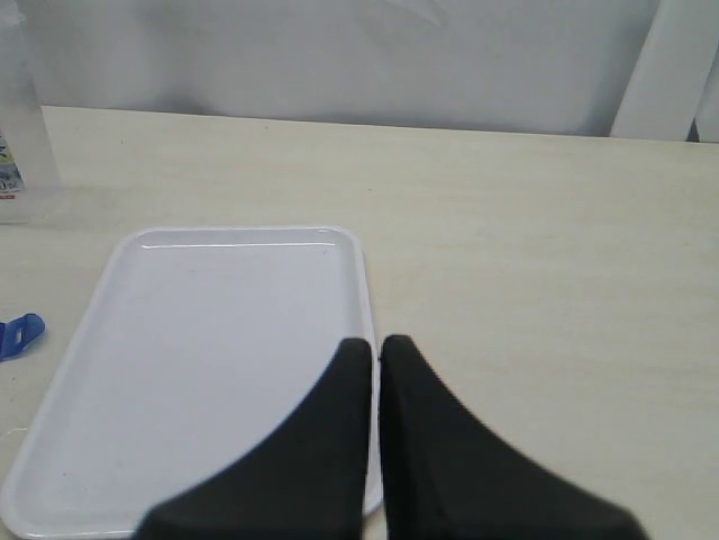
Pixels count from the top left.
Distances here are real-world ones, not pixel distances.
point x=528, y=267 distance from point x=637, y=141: 32cm.
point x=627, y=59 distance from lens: 63cm.
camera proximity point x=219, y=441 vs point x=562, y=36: Point x=219, y=441.
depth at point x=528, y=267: 46cm.
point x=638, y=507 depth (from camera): 29cm.
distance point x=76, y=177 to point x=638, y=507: 53cm.
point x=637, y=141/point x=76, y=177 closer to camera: Point x=76, y=177.
